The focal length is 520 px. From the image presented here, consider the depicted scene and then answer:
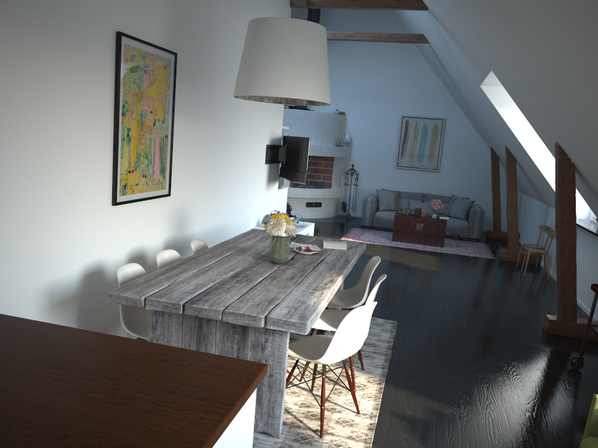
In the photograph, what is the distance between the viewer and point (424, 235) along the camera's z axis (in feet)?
30.4

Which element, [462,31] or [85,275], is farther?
[462,31]

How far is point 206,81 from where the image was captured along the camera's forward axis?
16.1 ft

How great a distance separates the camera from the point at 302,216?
11318mm

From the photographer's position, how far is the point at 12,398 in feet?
4.75

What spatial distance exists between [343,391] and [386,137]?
8.95 meters

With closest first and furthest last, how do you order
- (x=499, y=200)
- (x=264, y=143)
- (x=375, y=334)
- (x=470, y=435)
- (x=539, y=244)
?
(x=470, y=435) → (x=375, y=334) → (x=264, y=143) → (x=539, y=244) → (x=499, y=200)

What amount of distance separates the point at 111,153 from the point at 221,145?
1.94 metres

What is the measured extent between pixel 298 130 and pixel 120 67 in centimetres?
765

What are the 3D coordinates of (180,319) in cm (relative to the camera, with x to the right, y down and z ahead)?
(-69, 56, 300)

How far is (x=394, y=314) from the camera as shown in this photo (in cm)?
530

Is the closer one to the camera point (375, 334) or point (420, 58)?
point (375, 334)

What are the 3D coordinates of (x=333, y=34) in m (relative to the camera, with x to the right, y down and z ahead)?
(0.61, -3.36, 9.18)

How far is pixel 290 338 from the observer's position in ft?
14.6

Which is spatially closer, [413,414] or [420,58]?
[413,414]

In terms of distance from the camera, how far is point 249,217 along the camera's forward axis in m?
6.55

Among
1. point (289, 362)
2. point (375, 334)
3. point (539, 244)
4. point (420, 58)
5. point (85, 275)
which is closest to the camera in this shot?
point (85, 275)

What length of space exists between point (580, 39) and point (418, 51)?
29.7ft

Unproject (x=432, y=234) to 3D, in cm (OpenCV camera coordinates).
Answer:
(238, 19, 923)

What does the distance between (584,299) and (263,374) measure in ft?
18.1

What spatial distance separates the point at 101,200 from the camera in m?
3.53

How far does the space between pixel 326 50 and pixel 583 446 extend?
275cm

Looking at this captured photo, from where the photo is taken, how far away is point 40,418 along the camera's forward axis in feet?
4.46
